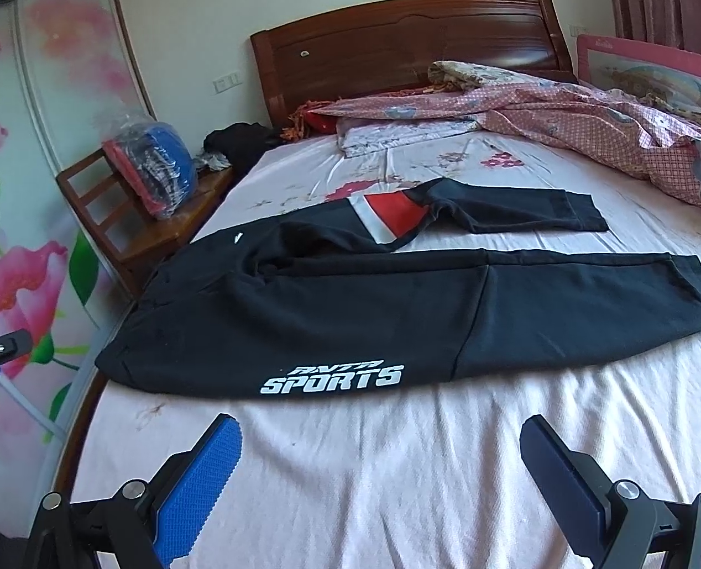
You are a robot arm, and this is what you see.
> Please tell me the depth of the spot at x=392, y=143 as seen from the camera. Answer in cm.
About 97.5 cm
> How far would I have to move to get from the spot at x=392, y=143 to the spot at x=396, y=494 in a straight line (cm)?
About 95.9 cm
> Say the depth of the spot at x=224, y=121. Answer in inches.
About 72.2 in
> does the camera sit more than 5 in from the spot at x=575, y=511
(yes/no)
No
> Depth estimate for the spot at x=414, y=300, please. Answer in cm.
About 38.7 cm
